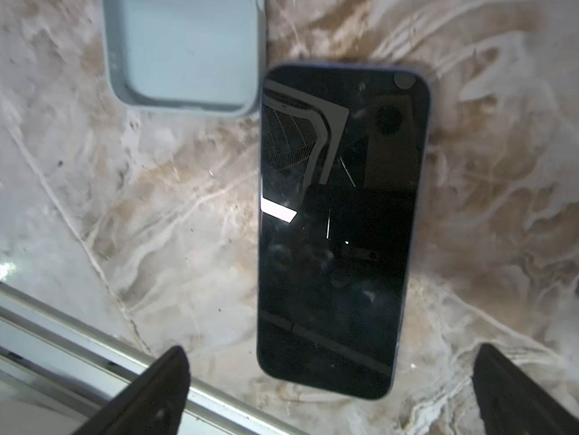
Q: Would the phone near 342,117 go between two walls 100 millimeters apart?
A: Yes
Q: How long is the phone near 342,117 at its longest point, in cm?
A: 14.5 centimeters
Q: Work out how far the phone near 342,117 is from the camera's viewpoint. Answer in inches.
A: 4.8 inches
